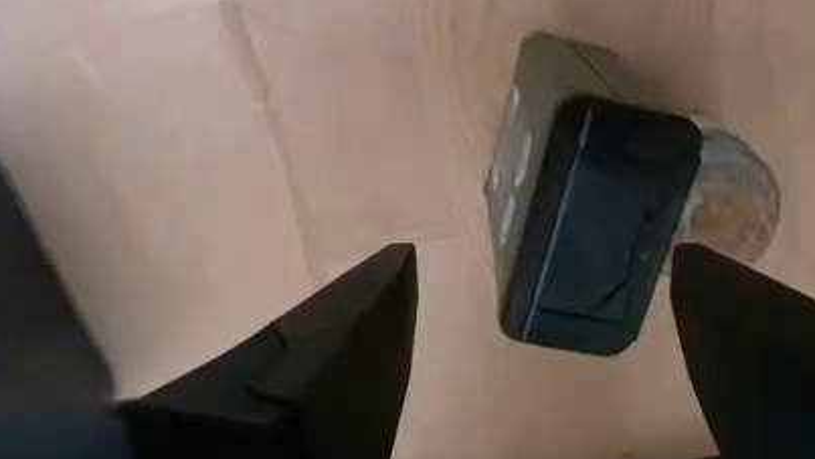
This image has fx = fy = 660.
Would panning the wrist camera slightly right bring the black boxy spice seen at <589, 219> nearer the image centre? Yes.
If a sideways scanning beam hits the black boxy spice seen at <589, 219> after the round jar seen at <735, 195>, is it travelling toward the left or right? Left.
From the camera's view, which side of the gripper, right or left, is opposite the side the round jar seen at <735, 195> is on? Left.
